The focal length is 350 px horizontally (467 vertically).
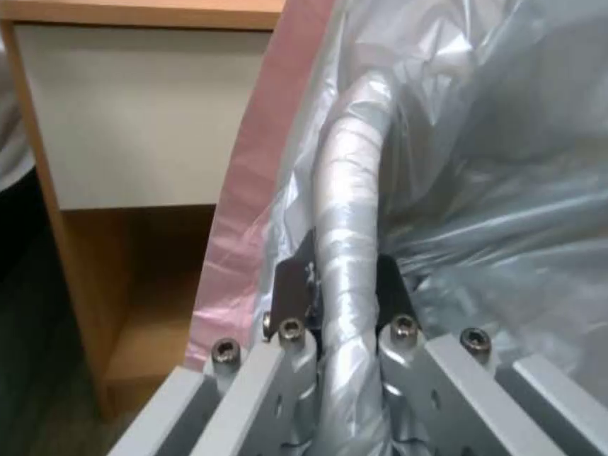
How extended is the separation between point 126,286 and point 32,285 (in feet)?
0.453

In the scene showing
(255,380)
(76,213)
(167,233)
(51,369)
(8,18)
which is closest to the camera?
(255,380)

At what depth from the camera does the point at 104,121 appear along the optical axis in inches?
14.25

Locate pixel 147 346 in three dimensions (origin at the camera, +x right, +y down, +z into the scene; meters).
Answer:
(-0.248, 0.141, 0.548)

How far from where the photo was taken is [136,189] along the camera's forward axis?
1.300 feet

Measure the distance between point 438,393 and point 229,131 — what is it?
346 mm

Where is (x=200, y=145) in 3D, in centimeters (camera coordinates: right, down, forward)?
(-11.6, -7.0, 38.8)

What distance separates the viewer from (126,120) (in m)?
0.365

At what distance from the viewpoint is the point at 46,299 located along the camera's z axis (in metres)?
0.593

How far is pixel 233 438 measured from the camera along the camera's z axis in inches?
2.63

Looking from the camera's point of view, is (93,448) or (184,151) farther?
(93,448)

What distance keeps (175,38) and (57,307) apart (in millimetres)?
499

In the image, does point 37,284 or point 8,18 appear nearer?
point 8,18

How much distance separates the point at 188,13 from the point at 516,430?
34.9cm

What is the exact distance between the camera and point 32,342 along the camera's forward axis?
0.553m

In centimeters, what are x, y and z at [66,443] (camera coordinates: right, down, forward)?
(-34.2, 23.3, 49.3)

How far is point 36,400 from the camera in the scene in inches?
20.83

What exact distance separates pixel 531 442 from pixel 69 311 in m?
0.762

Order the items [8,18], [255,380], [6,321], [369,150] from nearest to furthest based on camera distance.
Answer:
[255,380] → [369,150] → [8,18] → [6,321]

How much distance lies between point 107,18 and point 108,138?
0.094 meters

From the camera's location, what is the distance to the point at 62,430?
504 mm

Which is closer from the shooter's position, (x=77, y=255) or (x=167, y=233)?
(x=77, y=255)

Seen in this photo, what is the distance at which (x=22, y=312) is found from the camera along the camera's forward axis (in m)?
0.522
